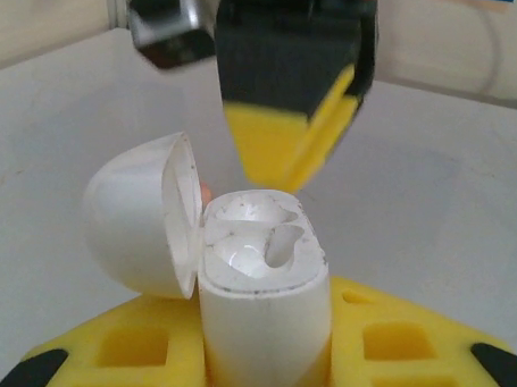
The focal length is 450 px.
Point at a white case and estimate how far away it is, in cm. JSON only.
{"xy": [264, 311], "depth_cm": 6.0}
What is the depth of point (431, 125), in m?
0.539
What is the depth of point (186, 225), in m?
0.073
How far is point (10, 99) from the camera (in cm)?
53.6
